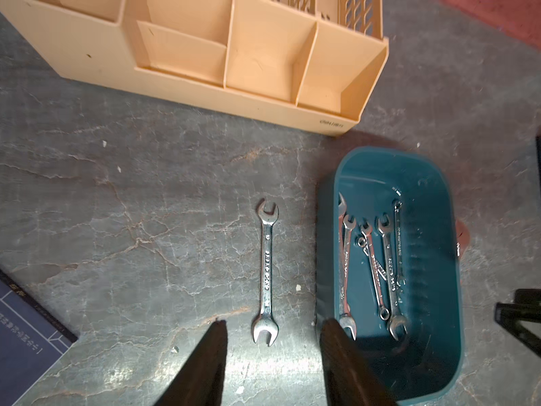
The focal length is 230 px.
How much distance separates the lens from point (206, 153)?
268 millimetres

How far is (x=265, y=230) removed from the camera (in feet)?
0.889

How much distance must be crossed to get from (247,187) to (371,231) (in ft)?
0.570

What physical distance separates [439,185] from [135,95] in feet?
1.225

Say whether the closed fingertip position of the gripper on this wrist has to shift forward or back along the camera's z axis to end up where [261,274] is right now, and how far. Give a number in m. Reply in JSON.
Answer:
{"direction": "forward", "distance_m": 0.168}

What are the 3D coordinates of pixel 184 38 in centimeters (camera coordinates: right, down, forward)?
(-8.0, -14.3, 21.2)

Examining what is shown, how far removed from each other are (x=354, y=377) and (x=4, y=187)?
0.313 m

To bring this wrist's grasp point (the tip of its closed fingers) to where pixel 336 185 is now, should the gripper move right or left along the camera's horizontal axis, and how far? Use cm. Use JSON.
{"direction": "right", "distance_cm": 6.6}

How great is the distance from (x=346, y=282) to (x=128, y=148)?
0.292 meters

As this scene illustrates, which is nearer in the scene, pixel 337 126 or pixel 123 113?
pixel 123 113

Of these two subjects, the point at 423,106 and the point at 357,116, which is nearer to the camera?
the point at 357,116

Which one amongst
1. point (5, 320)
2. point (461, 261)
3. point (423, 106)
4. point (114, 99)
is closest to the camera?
point (5, 320)

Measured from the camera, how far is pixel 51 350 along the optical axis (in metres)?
0.199

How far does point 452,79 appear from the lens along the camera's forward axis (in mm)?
408

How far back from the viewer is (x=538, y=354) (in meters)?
0.162

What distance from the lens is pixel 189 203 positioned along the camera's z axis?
0.255 meters

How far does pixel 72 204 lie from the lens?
22.5cm

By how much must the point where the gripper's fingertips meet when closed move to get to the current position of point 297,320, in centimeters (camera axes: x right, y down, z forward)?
(3.0, 8.0, 17.5)

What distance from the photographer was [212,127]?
274 mm

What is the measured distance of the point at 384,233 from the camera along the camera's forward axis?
1.014 feet

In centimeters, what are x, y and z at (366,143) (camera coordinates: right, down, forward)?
(14.2, -8.3, 33.4)

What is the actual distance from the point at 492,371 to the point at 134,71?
600 mm

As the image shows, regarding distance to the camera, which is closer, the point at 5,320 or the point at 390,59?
the point at 5,320

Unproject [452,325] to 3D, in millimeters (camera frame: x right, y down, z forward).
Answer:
(211, 132, 259)

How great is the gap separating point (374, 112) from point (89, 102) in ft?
1.204

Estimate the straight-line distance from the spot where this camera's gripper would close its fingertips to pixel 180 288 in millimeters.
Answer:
177

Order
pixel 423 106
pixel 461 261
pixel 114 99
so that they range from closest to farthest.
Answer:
pixel 114 99
pixel 461 261
pixel 423 106
